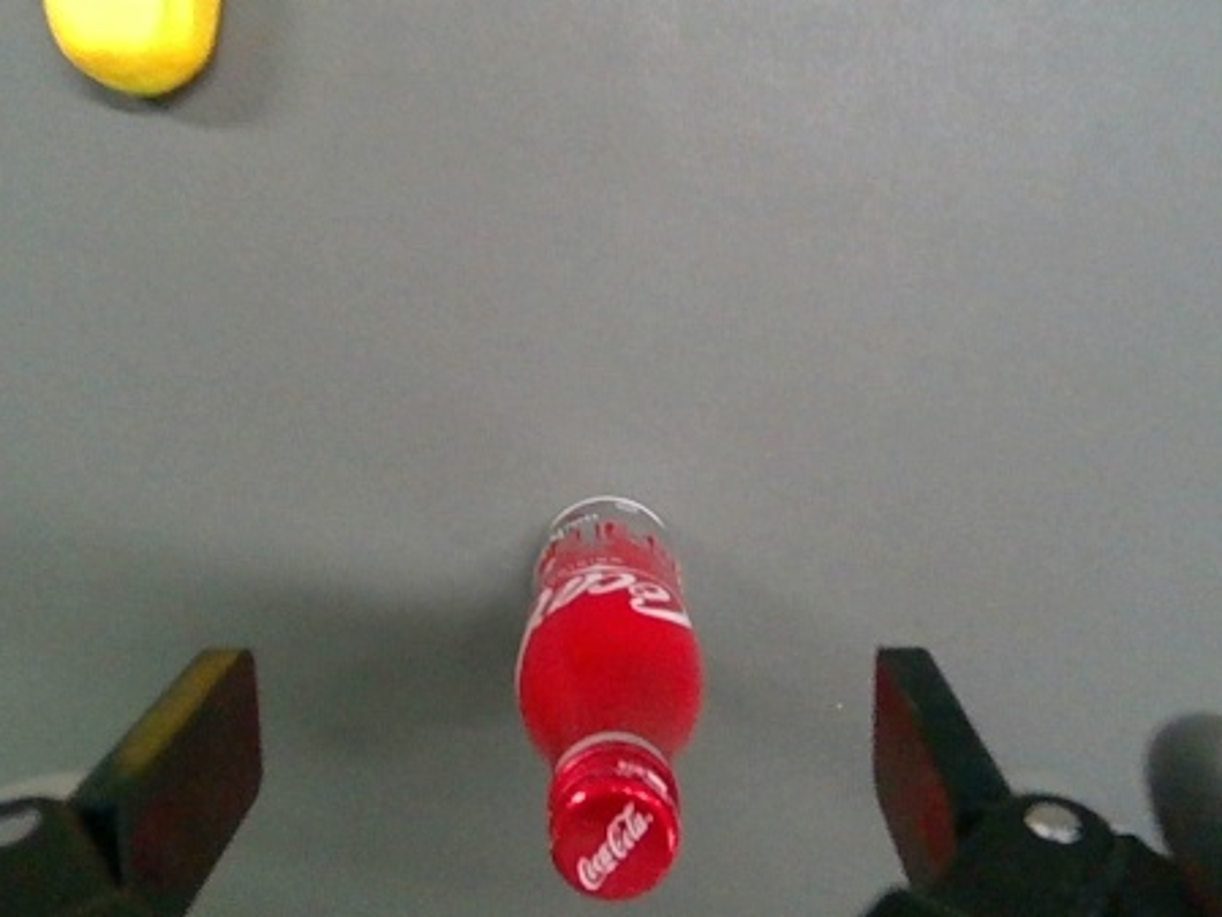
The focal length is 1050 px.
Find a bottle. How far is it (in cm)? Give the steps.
Pixel: (611, 673)
Endpoints: (521, 699), (700, 699)
Size in pixels = 700 − 521 = 179 px
Real size ≈ 4.7 cm
Distance = focal length × real size / size in pixels = 1050 × 4.7 / 179 = 27.6 cm
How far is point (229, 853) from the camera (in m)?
0.395
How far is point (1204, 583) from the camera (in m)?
0.400
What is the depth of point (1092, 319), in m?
0.391
